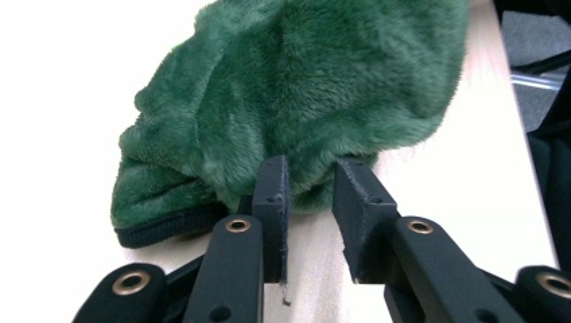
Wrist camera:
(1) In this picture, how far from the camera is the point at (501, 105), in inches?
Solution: Looks like 7.8 in.
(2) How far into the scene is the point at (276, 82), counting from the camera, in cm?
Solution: It's roughly 12.5 cm from the lens.
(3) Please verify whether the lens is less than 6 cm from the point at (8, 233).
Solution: nope
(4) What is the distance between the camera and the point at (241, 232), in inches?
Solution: I'd estimate 2.7 in.
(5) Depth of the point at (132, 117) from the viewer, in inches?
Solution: Approximately 7.6 in.
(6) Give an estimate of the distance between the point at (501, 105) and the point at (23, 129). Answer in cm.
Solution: The distance is about 31.7 cm.
